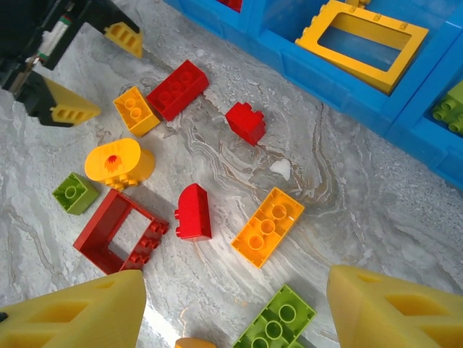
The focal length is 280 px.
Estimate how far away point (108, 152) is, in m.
0.286
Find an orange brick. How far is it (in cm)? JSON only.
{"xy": [268, 225], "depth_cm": 23.9}
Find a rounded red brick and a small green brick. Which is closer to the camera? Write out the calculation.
Rounded red brick: at (192, 212), depth ≈ 24.6 cm
Small green brick: at (74, 192), depth ≈ 29.8 cm
Comparison: 24.6 < 29.8
Answer: rounded red brick
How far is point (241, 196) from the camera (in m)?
0.274
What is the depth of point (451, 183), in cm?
21.9
